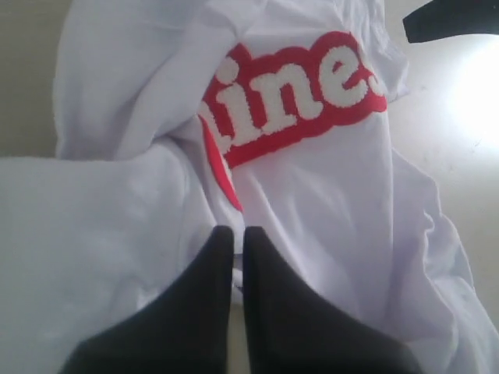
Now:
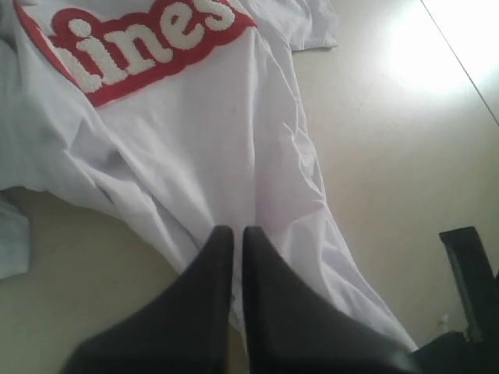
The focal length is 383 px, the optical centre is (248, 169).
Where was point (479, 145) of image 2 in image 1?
out of view
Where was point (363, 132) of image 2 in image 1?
[479, 174]
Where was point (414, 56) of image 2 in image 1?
out of view
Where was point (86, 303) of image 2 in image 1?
hidden
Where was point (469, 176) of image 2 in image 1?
out of view
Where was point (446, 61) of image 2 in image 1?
out of view
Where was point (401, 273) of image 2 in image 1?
out of view
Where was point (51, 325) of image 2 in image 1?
hidden
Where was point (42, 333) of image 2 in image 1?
hidden
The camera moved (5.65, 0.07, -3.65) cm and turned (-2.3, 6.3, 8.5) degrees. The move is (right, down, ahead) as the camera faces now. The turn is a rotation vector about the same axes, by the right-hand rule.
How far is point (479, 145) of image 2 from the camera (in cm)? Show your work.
Same point in image 1: out of view, so can't triangulate
Depth by eye ~ 62.4 cm
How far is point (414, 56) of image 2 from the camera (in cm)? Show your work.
Same point in image 1: out of view, so can't triangulate
Depth by eye ~ 60.8 cm
